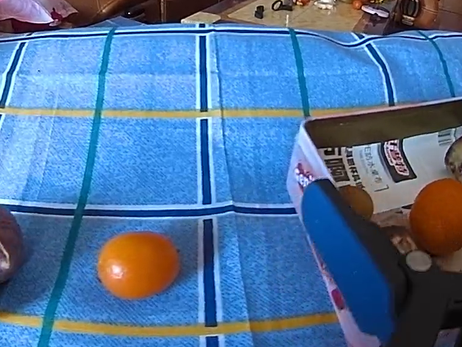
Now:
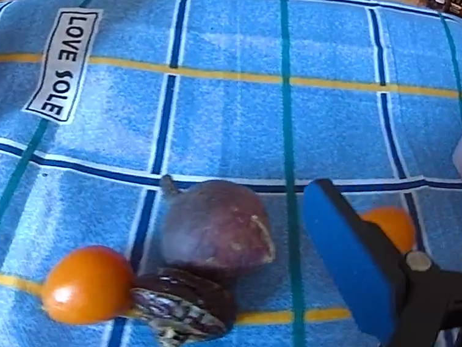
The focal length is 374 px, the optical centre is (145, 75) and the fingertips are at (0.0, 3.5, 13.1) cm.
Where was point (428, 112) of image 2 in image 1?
[259, 134]
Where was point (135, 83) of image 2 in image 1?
out of view
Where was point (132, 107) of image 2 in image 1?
out of view
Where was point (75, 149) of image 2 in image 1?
out of view
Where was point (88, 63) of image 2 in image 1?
out of view
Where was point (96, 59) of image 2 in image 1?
out of view
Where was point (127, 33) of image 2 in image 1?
out of view
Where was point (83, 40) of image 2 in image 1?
out of view
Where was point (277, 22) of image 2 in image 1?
[98, 60]
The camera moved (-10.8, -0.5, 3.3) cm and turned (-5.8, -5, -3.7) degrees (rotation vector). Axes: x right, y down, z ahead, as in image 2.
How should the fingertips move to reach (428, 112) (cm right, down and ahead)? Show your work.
Match in image 1: (259, 134)
Lens distortion: too large to triangulate
Depth by eye: about 21.8 cm
Right of the camera: about 20.9 cm
Down from the camera: about 2.7 cm
From the fingertips = (right, down, depth) - fingertips = (20.9, 2.7, 21.8) - (0.0, 3.5, 13.1) = (20.9, -0.8, 8.7) cm
Between the fingers? no
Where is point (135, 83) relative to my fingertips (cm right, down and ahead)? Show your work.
Match in image 1: out of view, so can't triangulate
Depth by eye: about 24.6 cm
Right of the camera = (x - centre x) * depth / focal length = (135 - 145) * 24.6 / 374 = -0.7 cm
Down from the camera = (y - centre y) * depth / focal length = (83 - 75) * 24.6 / 374 = 0.5 cm
From the fingertips = (right, down, depth) - fingertips = (-0.7, 0.5, 24.6) - (0.0, 3.5, 13.1) = (-0.7, -3.0, 11.5) cm
Between the fingers? no
